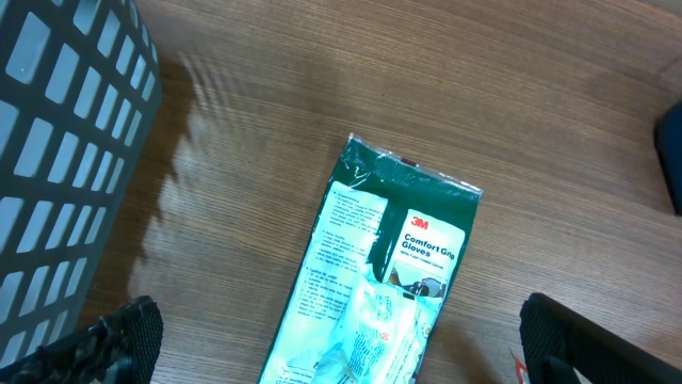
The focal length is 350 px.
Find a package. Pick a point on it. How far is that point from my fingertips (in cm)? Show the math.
Where the fingertips would meet: pixel (338, 315), depth ≈ 9.5 cm
Package: pixel (391, 227), depth ≈ 30.0 cm
Ahead = object depth - fingertip depth = 30.0 - 9.5 = 20.5 cm
Right of the fingertips ≈ 4.3 cm
Down from the fingertips ≈ -0.3 cm
Total distance = √(ahead² + right² + down²) = √(20.5² + 4.3² + (-0.3)²) = 20.9 cm
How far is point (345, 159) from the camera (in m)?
0.31
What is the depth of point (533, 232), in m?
0.34
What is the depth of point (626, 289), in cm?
34.1
